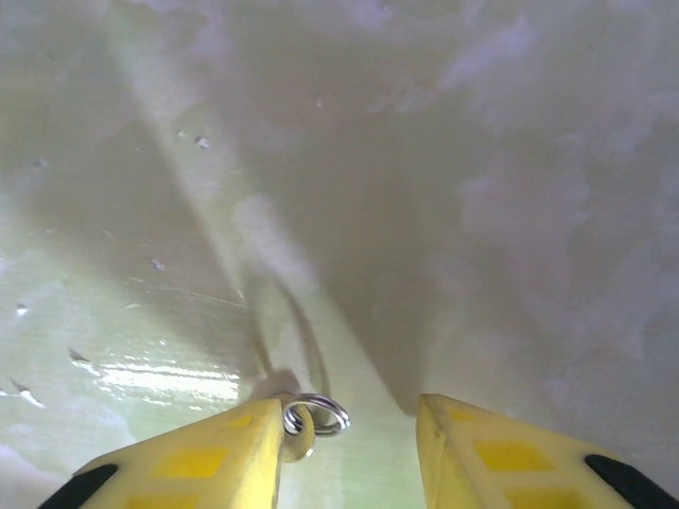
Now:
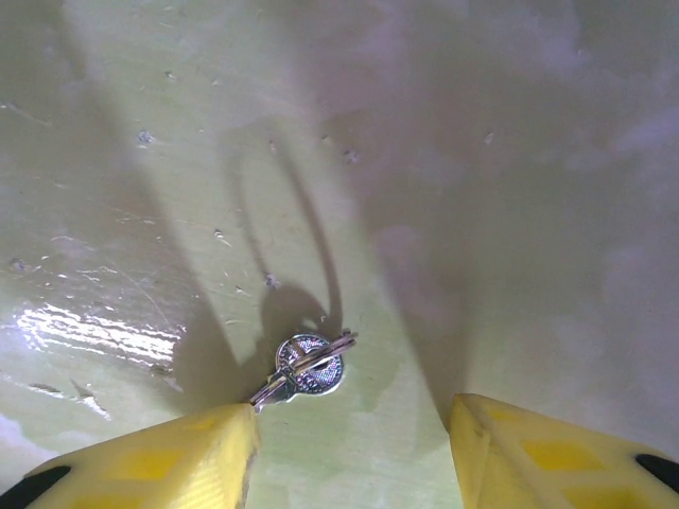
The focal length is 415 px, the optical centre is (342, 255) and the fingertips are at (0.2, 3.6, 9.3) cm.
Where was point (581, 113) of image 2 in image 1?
[401, 61]
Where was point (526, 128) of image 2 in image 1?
[352, 85]
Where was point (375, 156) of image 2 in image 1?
[222, 139]
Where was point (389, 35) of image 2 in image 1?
[214, 34]
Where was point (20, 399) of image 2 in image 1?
out of view
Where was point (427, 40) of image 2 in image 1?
[247, 31]
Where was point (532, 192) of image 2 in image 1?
[371, 141]
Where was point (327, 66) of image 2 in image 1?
[171, 71]
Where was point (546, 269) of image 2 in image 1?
[402, 211]
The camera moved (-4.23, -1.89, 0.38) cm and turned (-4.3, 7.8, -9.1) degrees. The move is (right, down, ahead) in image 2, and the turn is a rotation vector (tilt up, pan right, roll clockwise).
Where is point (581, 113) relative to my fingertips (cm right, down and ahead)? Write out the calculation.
Match in image 1: (401, 61)
Lens distortion: small
With the camera's turn undone = (401, 61) rotated by (4.3, -7.8, 9.1) degrees = (378, 33)
Parallax in x = 378 − 581 = -203 px
Pixels from centre = 378 − 342 = 36 px
Depth = (focal length × move right − pixels from centre × move ahead) / parallax = (415 × (-4.23) − 36 × 0.38) / (-203) = (-1755.45 − 13.68) / (-203) = -1769.13 / (-203) = 8.7 cm
Right of the camera = (x − centre x) × depth / focal length = (581 − 342) × 8.7 / 415 = 5.0 cm
Down from the camera = (y − centre y) × depth / focal length = (113 − 255) × 8.7 / 415 = -3.0 cm
Offset = (right, down, depth) − fingertips = (5.0, -3.0, 8.7) − (0.2, 3.6, 9.3) = (4.8, -6.6, -0.6) cm
Is that point where the fingertips would close? no
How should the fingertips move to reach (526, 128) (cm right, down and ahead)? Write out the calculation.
Match in image 1: (352, 85)
Lens distortion: small
With the camera's turn undone = (352, 85) rotated by (4.3, -7.8, 9.1) degrees = (325, 47)
Parallax in x = 325 − 526 = -201 px
Pixels from centre = 325 − 342 = -17 px
Depth = (focal length × move right − pixels from centre × move ahead) / parallax = (415 × (-4.23) − (-17) × 0.38) / (-201) = (-1755.45 − (-6.46)) / (-201) = -1748.99 / (-201) = 8.7 cm
Right of the camera = (x − centre x) × depth / focal length = (526 − 342) × 8.7 / 415 = 3.9 cm
Down from the camera = (y − centre y) × depth / focal length = (128 − 255) × 8.7 / 415 = -2.7 cm
Offset = (right, down, depth) − fingertips = (3.9, -2.7, 8.7) − (0.2, 3.6, 9.3) = (3.7, -6.3, -0.6) cm
Is that point where the fingertips would close? no
